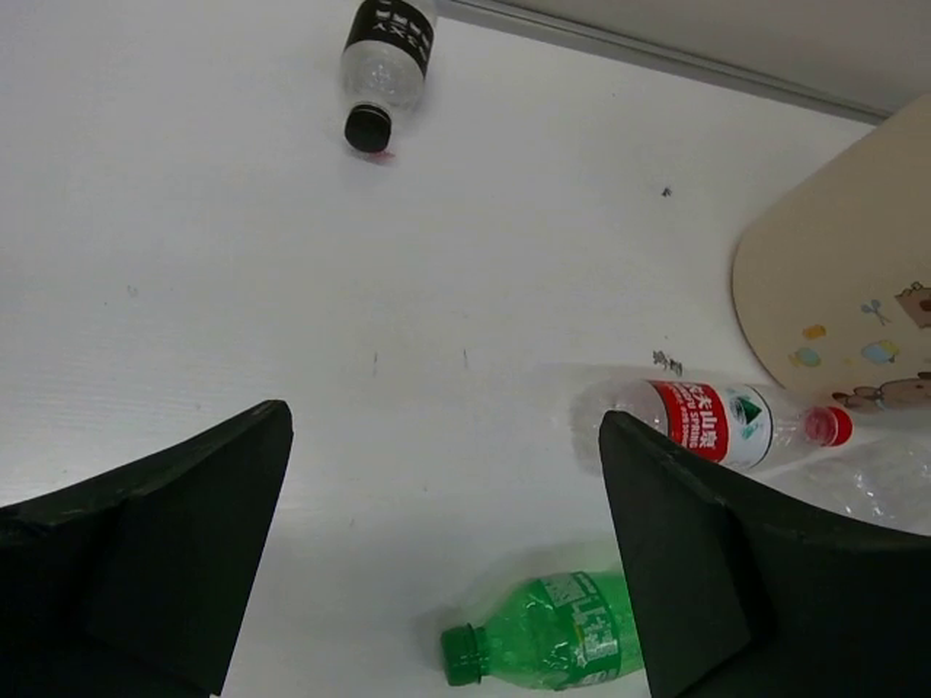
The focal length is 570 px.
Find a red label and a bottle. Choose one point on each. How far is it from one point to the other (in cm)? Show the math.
Red label: pixel (696, 415), depth ≈ 37.7 cm
Bottle: pixel (386, 57), depth ≈ 39.1 cm
Difference across the image ≈ 32.1 cm
Depth difference = 39.1 − 37.7 = 1.4 cm
Total distance = √(difference across the image² + depth difference²) = √(32.1² + 1.4²) = 32.1 cm
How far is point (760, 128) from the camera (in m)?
0.599
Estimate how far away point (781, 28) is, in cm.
58.1
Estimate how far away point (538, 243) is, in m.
0.456
